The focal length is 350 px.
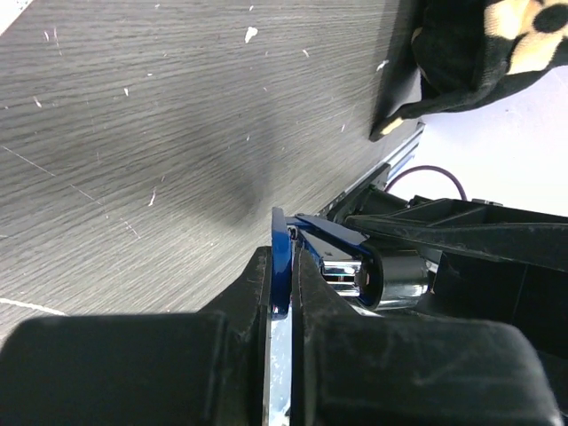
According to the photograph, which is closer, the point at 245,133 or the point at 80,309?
the point at 80,309

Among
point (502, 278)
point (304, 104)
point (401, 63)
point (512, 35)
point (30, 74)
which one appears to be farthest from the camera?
point (401, 63)

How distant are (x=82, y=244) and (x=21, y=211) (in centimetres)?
3.2

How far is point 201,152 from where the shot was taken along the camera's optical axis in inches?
7.87

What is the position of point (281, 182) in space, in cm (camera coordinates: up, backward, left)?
(2.7, -29.5, 0.2)

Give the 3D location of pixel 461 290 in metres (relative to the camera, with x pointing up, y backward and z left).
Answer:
(-0.043, -0.196, -0.101)

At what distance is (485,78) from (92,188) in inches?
13.61

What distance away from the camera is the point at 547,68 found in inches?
13.76

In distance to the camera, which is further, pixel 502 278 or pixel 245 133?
pixel 245 133

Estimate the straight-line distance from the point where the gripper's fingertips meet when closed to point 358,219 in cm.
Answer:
4.6

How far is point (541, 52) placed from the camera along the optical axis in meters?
0.333

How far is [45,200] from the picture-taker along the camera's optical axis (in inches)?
5.35

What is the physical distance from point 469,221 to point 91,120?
0.612ft

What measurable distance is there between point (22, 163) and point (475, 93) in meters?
0.368

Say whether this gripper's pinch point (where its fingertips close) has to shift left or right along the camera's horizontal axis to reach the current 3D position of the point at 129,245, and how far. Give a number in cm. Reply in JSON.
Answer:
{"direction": "left", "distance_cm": 7.9}

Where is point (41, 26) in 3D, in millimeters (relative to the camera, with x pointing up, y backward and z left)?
(61, -112, 79)

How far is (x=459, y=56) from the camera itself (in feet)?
1.165

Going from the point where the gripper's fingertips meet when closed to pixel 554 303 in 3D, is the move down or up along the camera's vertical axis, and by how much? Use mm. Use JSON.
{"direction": "down", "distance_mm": 24}

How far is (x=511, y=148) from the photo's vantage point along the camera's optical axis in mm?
645

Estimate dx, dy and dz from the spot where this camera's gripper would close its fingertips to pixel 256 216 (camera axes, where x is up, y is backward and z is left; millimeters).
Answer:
(16, -133, 20)

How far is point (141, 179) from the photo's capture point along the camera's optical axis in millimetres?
171

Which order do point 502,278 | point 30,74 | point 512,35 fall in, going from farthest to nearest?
point 512,35, point 502,278, point 30,74

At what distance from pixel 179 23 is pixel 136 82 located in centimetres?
3.4

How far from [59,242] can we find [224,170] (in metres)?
0.103

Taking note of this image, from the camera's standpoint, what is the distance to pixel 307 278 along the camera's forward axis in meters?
0.106

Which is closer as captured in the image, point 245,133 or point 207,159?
point 207,159

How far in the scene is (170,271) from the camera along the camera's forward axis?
220 millimetres
